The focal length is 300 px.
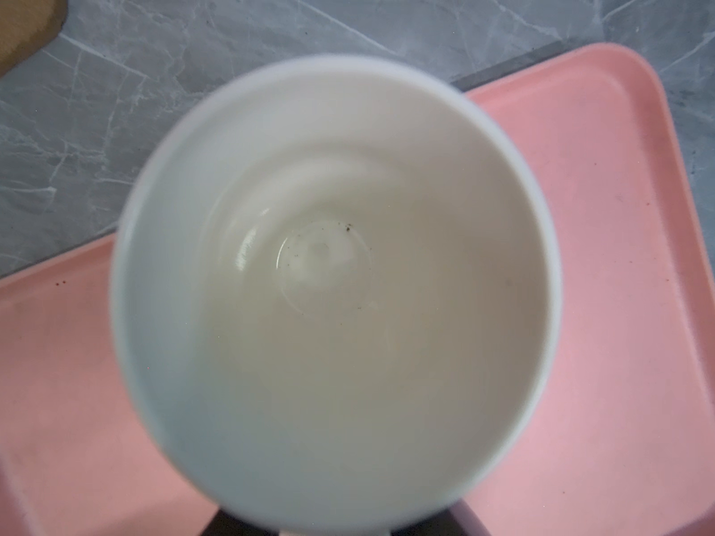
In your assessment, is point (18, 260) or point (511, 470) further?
point (511, 470)

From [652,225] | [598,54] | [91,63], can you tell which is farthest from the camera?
[652,225]

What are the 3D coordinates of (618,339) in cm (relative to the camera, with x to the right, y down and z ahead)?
(14.5, 3.7, 18.3)

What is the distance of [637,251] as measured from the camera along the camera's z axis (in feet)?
0.59

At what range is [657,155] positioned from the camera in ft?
0.57

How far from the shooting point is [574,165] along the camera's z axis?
17.2cm

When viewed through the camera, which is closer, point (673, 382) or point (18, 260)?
point (18, 260)

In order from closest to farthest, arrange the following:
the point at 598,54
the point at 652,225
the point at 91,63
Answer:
the point at 91,63 → the point at 598,54 → the point at 652,225

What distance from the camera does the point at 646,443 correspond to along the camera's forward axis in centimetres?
19.0

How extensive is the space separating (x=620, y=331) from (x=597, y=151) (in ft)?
0.31

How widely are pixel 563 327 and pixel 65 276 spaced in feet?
0.86

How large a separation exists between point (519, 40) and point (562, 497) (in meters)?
0.24

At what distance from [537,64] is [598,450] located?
0.652 feet

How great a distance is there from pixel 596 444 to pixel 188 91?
28.6cm

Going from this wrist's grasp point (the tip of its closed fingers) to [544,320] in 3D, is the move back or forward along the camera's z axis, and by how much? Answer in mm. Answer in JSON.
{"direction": "back", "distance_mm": 34}

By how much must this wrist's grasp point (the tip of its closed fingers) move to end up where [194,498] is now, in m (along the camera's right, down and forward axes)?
(-0.077, 0.065, 0.059)

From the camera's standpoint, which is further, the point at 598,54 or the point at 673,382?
the point at 673,382

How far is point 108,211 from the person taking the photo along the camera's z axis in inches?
5.54

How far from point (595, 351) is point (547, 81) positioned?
0.14 m

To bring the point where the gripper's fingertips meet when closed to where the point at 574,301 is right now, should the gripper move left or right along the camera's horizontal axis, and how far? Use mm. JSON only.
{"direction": "right", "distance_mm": 128}

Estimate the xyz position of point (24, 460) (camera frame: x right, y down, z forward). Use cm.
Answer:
(-16.9, 9.1, 13.9)

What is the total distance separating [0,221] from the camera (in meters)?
0.13

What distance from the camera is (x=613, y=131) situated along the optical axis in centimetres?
17.4

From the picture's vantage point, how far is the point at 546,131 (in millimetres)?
168

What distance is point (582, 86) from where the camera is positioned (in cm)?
16.9

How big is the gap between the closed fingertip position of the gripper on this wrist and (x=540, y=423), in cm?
14.3

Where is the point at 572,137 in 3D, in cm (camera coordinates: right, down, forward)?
(11.4, -6.6, 17.1)
